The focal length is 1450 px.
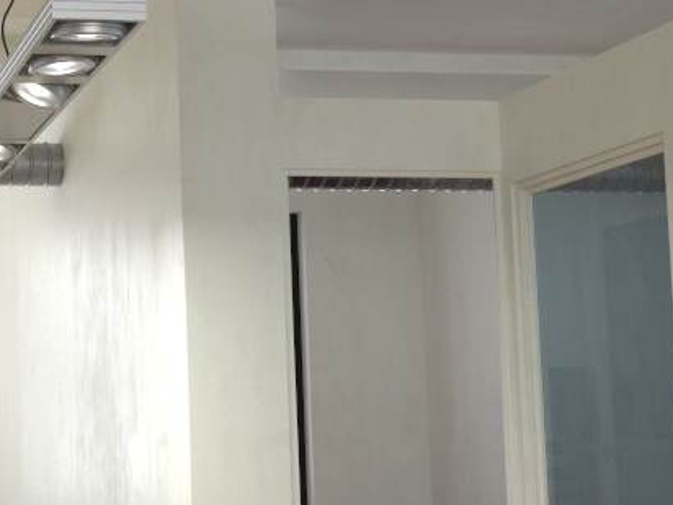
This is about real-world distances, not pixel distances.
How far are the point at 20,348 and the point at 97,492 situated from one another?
2.81m

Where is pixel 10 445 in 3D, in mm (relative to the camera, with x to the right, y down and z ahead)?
(-2714, 1657, 12234)

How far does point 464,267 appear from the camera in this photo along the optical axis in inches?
594

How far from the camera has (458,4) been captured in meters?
10.2

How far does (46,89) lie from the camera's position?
5.26m

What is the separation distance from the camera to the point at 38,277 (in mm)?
11187

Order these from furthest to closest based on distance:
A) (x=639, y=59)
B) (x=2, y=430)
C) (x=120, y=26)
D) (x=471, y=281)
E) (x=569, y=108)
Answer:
(x=471, y=281)
(x=2, y=430)
(x=569, y=108)
(x=639, y=59)
(x=120, y=26)

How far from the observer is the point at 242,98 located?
312 inches

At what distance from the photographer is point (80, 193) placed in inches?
389

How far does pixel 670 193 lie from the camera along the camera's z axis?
7.10m

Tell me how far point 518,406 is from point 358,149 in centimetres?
159

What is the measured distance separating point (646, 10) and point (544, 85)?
2.98 meters

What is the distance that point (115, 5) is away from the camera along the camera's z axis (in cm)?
451

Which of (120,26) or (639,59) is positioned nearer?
(120,26)

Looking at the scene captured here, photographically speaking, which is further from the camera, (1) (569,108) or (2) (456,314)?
(2) (456,314)

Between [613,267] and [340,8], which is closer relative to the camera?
[613,267]

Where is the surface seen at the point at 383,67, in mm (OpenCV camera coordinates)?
(309, -1356, 11274)

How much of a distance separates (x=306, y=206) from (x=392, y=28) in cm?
501

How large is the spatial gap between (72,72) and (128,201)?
3670 mm

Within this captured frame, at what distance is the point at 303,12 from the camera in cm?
1008

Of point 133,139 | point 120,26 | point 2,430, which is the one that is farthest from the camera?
point 2,430

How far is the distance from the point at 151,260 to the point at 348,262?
7451mm

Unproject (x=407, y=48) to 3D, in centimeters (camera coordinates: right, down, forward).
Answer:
(48, -149, 1124)
